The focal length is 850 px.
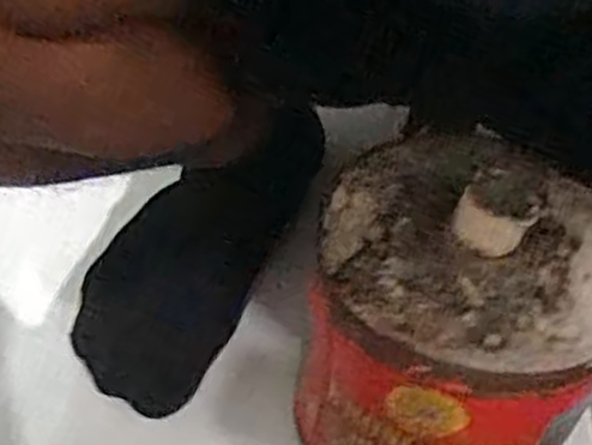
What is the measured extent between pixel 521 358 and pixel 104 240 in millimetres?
309

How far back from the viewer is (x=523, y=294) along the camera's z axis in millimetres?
363

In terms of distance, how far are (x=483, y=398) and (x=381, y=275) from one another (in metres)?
0.066

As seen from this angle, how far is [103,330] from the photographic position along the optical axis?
516 mm

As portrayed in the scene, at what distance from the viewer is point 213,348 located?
1.679ft

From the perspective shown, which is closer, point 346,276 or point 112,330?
point 346,276

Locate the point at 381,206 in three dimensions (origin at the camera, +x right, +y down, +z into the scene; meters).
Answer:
(0.039, -0.007, 0.388)

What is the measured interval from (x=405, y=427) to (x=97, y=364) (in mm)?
212

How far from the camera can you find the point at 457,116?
17.33 inches

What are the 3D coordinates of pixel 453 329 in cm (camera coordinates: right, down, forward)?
(6.5, 4.4, 35.0)

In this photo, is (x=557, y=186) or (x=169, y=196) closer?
(x=557, y=186)

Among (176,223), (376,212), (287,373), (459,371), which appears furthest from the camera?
(176,223)

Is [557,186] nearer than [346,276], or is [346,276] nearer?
[346,276]

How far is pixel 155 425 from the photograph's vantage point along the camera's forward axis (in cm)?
47.9

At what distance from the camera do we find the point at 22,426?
472 mm

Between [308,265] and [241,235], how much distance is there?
0.049 meters

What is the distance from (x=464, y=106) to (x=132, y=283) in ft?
0.768

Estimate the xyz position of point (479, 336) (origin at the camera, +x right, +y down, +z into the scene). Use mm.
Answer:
(76, 47, 349)

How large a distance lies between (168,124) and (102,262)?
253mm

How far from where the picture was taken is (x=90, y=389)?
1.612 feet

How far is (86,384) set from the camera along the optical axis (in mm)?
493

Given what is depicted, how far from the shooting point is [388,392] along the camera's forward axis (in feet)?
1.190

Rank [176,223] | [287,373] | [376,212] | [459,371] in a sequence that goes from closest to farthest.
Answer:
[459,371]
[376,212]
[287,373]
[176,223]
